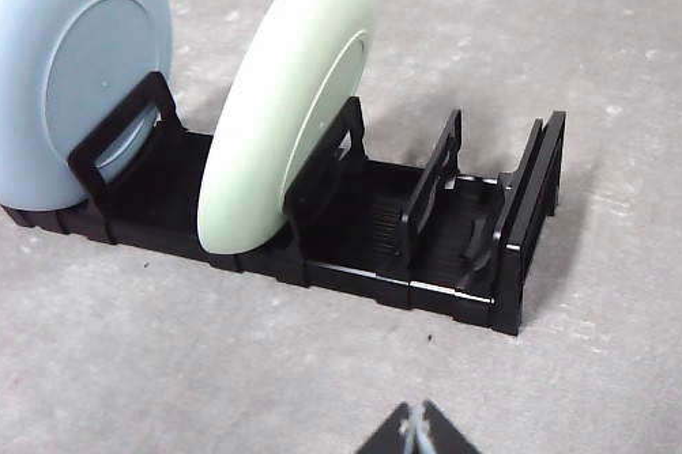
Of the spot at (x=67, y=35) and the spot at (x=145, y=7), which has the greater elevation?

The spot at (x=67, y=35).

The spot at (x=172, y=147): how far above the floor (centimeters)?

Roughly 1.5 cm.

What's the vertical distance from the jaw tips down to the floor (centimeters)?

Roughly 19.6 cm.

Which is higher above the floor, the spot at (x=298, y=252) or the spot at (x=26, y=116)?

The spot at (x=26, y=116).

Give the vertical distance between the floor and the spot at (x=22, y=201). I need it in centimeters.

Roughly 6.1 cm.

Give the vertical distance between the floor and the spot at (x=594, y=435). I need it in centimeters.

Roughly 0.0 cm.

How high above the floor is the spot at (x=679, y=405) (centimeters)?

Roughly 0.0 cm.

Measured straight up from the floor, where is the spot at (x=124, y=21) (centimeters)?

Roughly 12.5 cm.

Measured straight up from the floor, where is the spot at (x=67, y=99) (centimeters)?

Roughly 10.9 cm.

